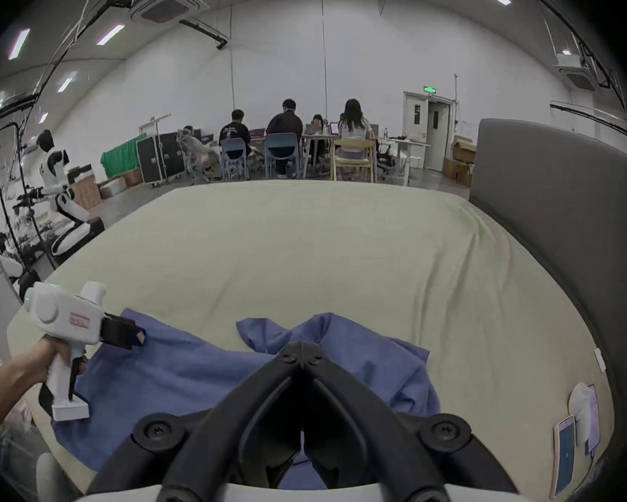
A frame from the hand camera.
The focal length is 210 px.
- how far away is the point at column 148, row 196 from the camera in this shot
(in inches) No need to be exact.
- I'd say 135 in.
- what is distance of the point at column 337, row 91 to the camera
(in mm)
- Looks like 4414 mm.
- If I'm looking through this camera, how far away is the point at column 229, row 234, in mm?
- Around 609 mm.
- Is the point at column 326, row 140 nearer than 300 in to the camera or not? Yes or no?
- yes
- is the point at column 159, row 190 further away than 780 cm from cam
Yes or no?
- no
